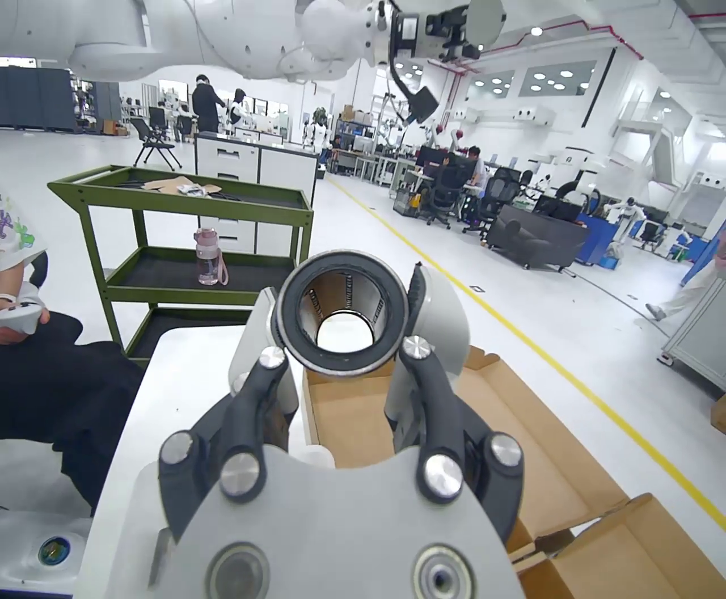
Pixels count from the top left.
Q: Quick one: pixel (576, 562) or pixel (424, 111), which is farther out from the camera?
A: Pixel (424, 111).
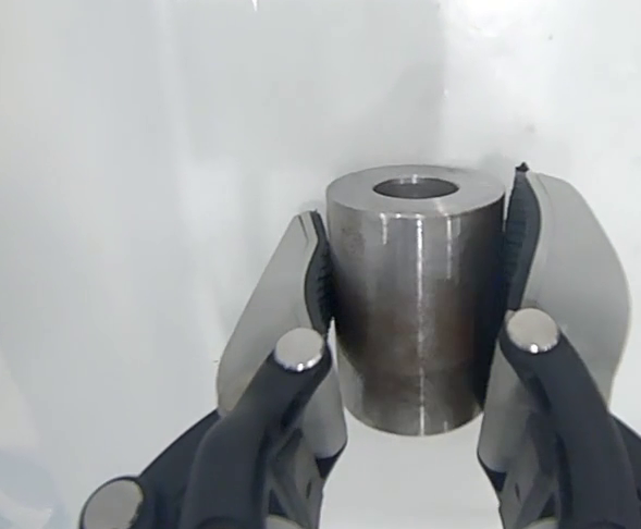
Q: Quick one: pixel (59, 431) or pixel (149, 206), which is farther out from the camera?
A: Pixel (59, 431).
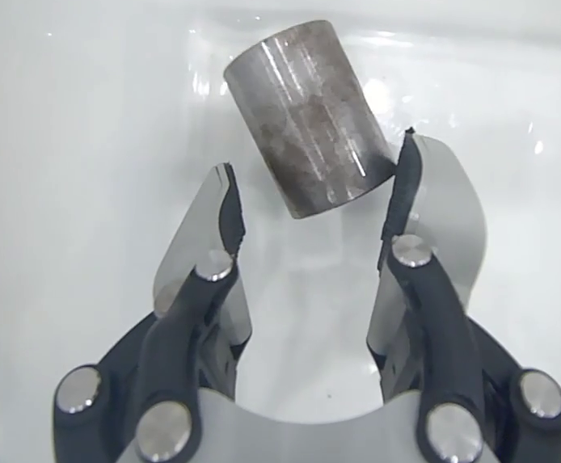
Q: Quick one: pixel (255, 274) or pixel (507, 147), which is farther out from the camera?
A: Pixel (255, 274).
